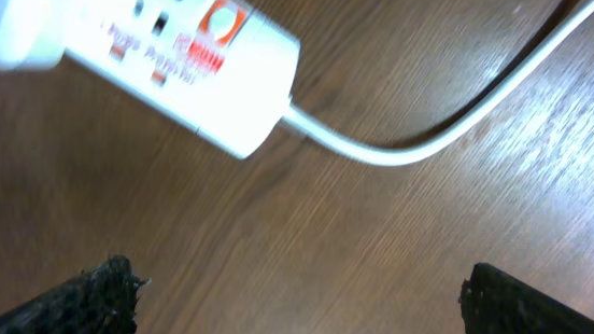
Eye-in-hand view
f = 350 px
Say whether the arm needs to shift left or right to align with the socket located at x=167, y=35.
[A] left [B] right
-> A
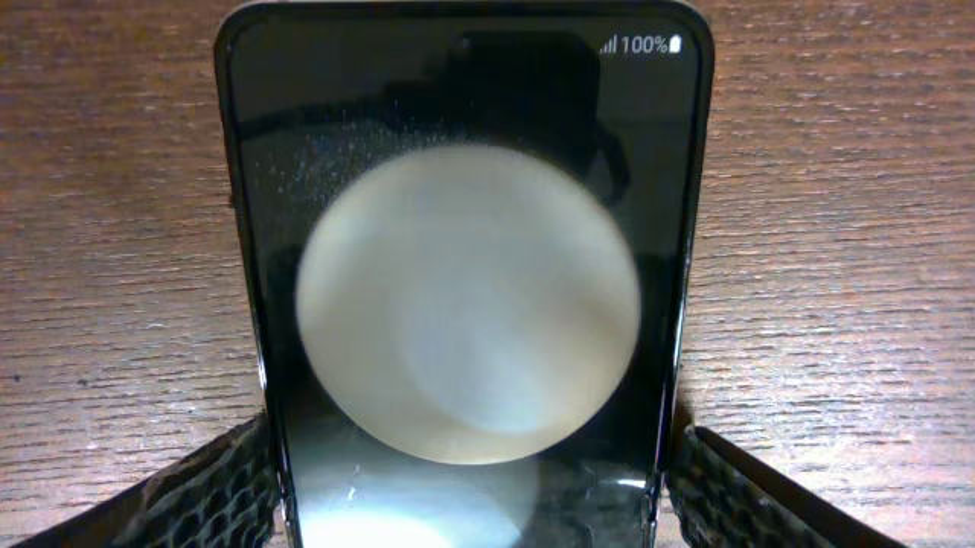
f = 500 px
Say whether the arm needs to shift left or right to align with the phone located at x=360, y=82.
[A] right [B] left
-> B
